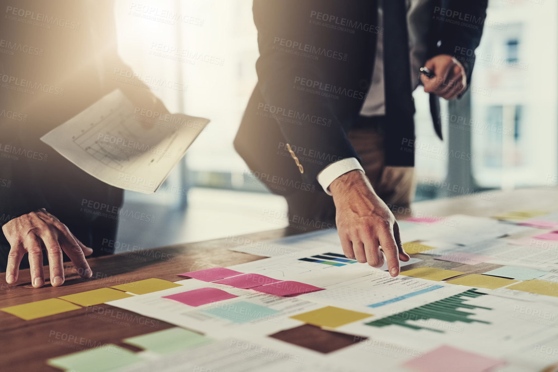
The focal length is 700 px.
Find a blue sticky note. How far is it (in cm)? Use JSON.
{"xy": [240, 311], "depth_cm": 77.5}
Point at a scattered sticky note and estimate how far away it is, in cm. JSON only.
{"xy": [169, 340], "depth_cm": 69.7}
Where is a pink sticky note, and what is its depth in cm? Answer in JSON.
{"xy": [201, 296], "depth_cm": 83.2}
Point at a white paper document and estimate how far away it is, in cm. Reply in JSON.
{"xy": [126, 141], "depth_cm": 129.3}
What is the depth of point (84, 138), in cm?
121.8
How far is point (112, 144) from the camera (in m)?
1.25
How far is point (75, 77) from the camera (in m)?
1.53
